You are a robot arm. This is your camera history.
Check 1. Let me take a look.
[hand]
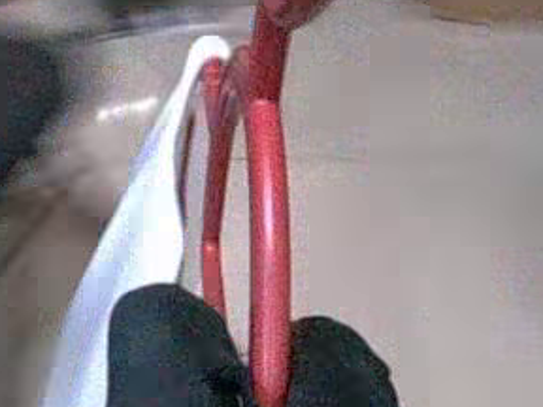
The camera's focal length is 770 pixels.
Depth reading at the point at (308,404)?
About 7.2 centimetres from the camera.

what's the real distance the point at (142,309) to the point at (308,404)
That's roughly 2.3 centimetres.

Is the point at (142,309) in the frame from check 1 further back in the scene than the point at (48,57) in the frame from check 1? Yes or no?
no

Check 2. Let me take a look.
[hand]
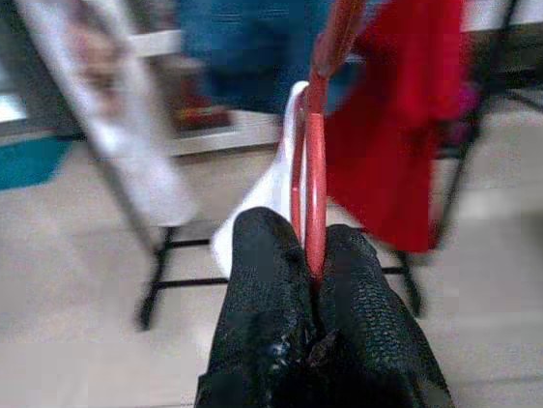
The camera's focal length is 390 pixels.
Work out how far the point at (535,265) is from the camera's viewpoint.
About 92.8 centimetres.

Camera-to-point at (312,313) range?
That's 6.7 centimetres.

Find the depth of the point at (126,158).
Roughly 72.1 centimetres.

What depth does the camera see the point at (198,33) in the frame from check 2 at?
58.6 centimetres, roughly.

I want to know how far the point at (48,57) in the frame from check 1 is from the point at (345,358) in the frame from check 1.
85.4 centimetres or so.

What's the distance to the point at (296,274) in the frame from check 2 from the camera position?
6.8 centimetres or so.

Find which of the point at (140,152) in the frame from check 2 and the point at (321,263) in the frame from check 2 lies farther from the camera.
The point at (140,152) in the frame from check 2 is further.

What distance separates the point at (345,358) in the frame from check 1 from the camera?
I'd estimate 7.8 centimetres.

